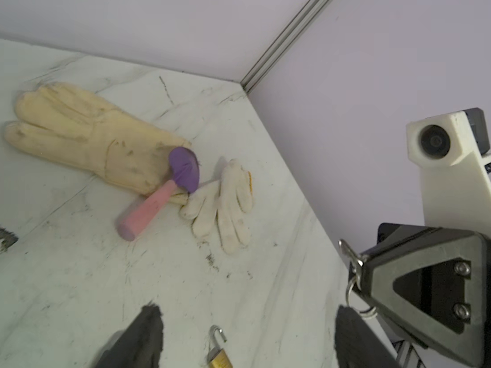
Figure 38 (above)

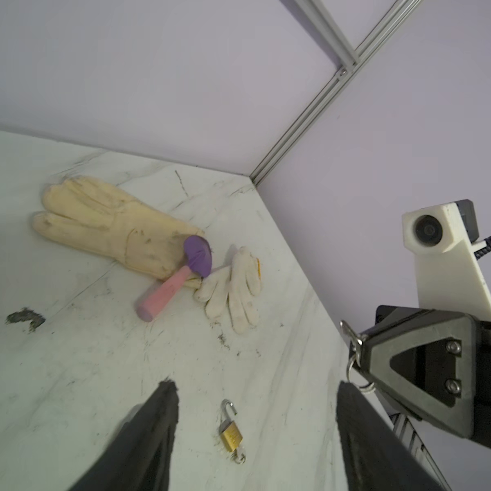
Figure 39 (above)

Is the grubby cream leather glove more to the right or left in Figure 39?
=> Left
